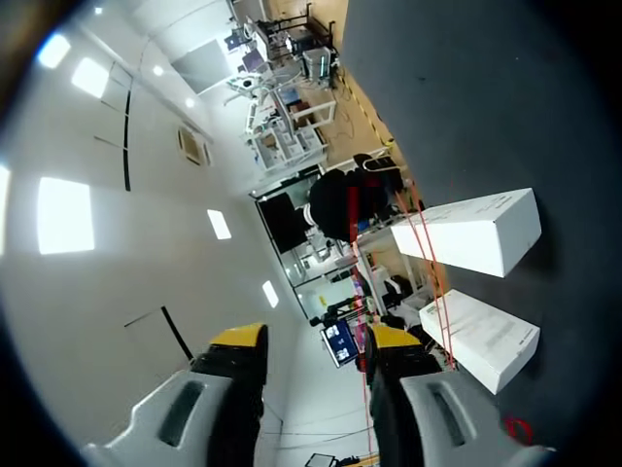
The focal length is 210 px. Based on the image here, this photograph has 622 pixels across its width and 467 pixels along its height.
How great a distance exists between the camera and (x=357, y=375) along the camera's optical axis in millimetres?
2821

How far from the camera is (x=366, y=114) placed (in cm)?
189.7

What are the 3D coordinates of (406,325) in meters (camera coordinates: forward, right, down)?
(1.657, 0.840, 0.813)

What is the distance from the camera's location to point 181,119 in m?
2.99

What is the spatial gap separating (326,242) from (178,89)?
4.73 m

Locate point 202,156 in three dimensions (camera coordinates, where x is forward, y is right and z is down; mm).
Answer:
(3668, -2449, -1761)

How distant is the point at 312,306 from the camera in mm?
6253

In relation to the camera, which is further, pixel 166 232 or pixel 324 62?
pixel 166 232

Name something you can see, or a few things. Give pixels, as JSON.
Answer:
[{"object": "tape", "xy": [519, 430]}]

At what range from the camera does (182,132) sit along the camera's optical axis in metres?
2.95

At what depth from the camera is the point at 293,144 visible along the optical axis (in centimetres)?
420.4

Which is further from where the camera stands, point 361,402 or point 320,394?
point 320,394

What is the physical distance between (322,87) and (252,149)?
2707 millimetres

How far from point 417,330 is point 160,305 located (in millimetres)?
2371

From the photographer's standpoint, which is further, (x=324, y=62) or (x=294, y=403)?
(x=294, y=403)

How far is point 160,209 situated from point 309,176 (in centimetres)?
461.7

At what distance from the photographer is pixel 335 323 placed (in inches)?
92.22

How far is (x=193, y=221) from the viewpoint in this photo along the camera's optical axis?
8.838 ft
